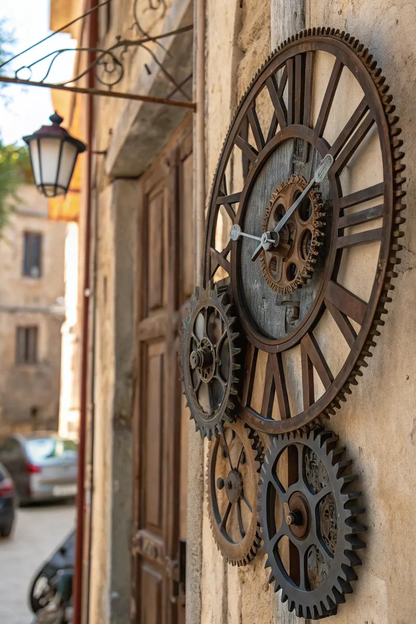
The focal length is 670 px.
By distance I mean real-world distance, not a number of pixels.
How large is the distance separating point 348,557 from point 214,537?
0.68 m

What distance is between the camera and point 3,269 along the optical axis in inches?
768

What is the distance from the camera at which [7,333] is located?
19378mm

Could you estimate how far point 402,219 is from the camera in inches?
40.9

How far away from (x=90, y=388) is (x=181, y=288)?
1565mm

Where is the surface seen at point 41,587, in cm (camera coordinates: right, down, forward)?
(-145, 240, 594)

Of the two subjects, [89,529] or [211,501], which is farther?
[89,529]

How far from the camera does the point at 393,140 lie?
1059mm

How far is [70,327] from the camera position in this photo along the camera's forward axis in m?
12.9

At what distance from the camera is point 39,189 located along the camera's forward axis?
3547 millimetres

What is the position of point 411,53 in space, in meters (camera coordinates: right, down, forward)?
(0.34, -0.44, 1.13)

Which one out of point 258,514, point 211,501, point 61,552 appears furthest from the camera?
point 61,552

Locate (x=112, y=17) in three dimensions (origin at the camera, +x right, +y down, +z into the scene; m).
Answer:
(-0.61, -1.88, 4.27)

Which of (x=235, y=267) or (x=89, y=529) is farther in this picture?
(x=89, y=529)

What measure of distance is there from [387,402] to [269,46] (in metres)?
1.04

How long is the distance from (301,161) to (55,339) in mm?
19371

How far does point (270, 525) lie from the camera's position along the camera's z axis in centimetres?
144

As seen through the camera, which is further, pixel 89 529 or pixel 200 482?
pixel 89 529

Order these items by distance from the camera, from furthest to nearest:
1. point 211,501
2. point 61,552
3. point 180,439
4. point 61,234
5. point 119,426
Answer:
point 61,234, point 61,552, point 119,426, point 180,439, point 211,501

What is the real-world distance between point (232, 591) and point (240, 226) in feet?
3.12

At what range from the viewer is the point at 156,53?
293cm

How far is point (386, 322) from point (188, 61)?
2044 mm

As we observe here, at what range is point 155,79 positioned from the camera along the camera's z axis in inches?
117
